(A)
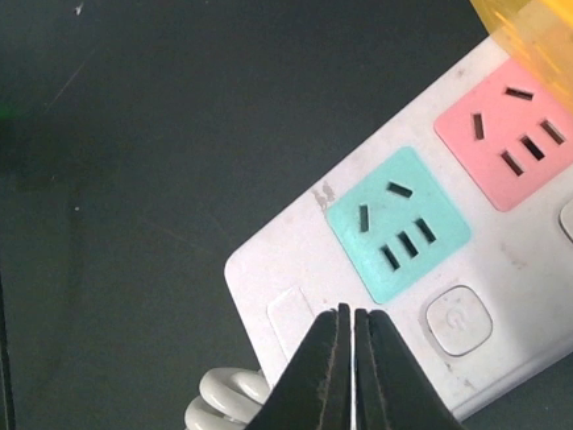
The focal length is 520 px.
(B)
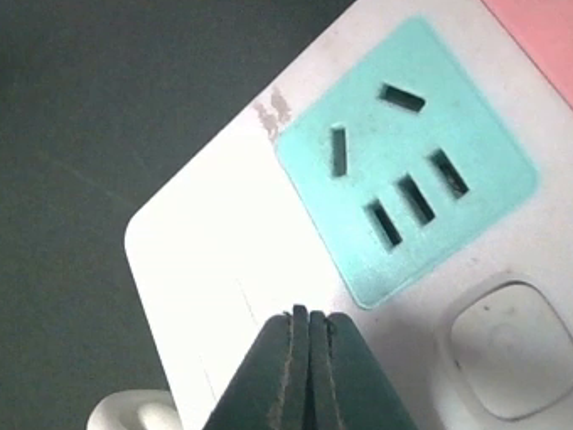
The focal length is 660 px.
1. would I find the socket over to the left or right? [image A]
right
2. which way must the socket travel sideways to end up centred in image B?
left
